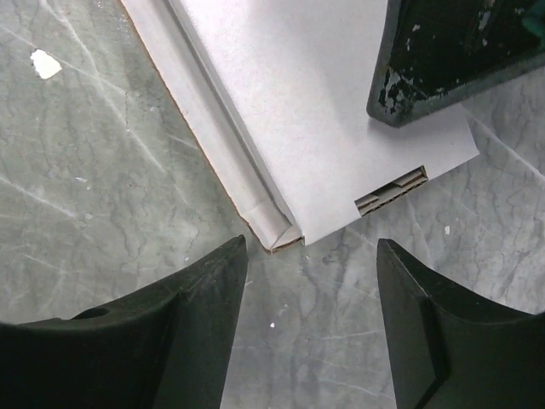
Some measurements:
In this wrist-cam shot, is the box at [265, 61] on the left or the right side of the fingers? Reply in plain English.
To center on the box at [265, 61], the arm must translate left.
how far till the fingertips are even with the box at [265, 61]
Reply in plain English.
The remaining forward travel before the fingers are even with the box at [265, 61] is 34mm.
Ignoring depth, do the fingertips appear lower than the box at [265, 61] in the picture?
Yes.
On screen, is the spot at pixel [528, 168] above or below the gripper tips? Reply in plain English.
In the picture, the spot at pixel [528, 168] is above the gripper tips.
